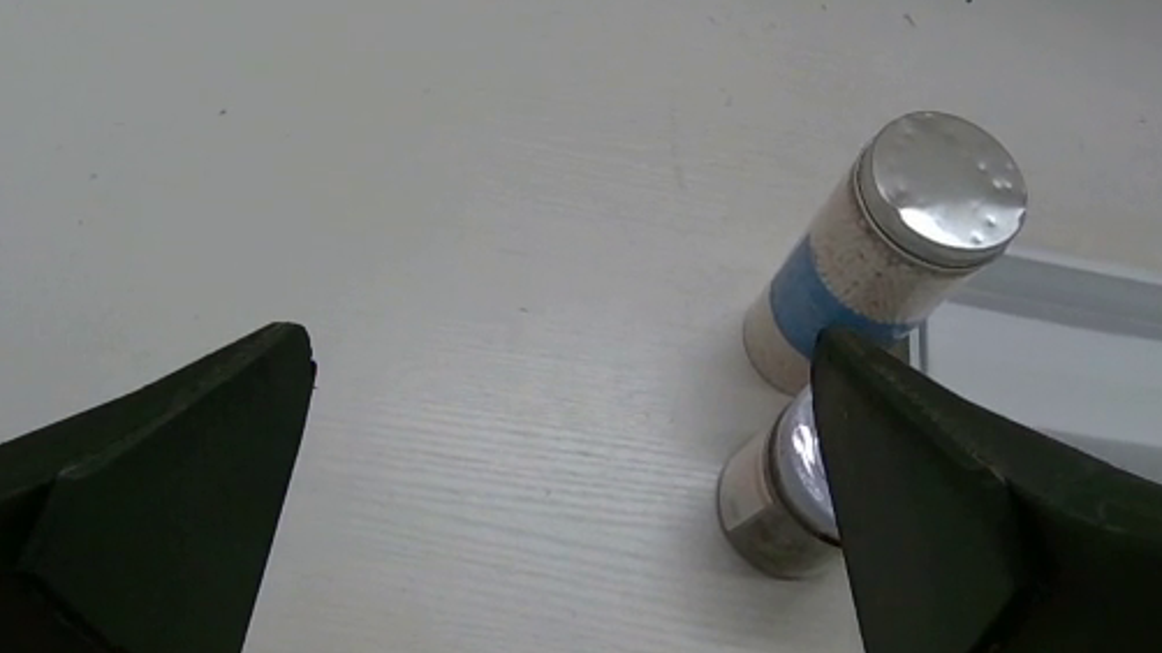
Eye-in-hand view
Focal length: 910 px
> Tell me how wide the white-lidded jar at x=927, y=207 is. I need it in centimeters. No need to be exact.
Something like 5 centimeters.
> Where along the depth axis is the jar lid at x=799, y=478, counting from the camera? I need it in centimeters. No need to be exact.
31 centimeters or so.
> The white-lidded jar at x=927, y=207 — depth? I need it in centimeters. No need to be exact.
The camera is 30 centimeters from the white-lidded jar at x=927, y=207.
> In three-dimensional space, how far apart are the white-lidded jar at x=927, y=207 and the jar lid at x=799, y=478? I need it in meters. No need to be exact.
Just about 0.10 meters.
